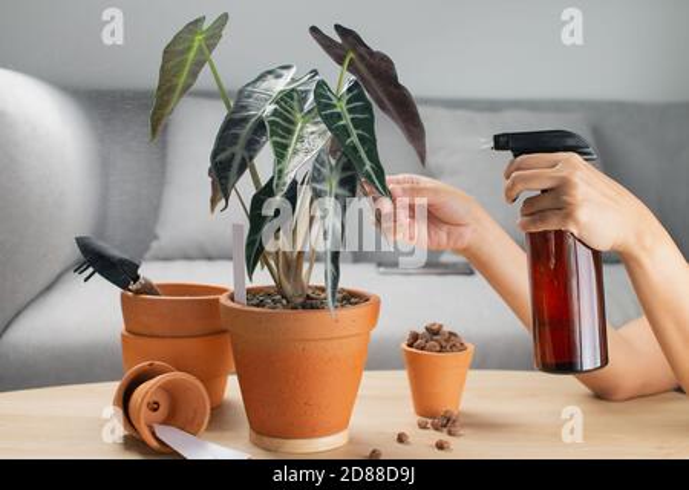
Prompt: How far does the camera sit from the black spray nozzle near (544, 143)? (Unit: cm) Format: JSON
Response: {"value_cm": 135.6}

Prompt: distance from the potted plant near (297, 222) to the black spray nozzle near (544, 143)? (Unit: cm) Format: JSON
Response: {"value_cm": 25.9}

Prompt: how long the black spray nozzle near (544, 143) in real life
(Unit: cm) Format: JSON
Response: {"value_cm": 10.0}

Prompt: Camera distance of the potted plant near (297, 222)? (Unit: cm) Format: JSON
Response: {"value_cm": 135.1}

